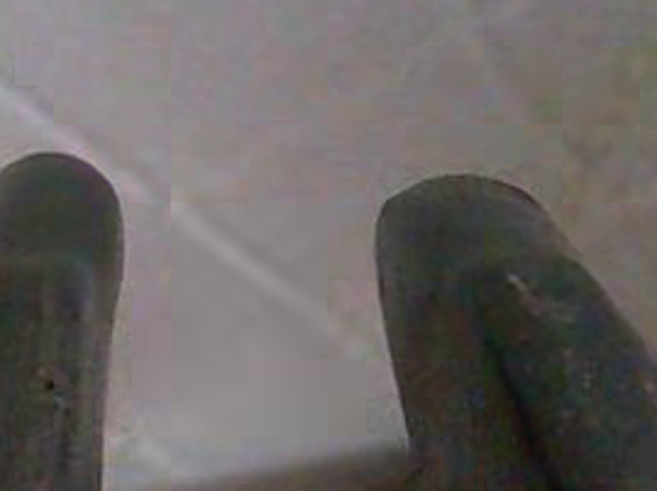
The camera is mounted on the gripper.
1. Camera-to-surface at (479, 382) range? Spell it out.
Seven centimetres.
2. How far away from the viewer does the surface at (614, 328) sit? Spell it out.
Seven centimetres.
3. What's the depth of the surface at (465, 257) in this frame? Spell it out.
Eight centimetres.
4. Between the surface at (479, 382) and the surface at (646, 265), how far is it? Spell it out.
Thirty-four centimetres.
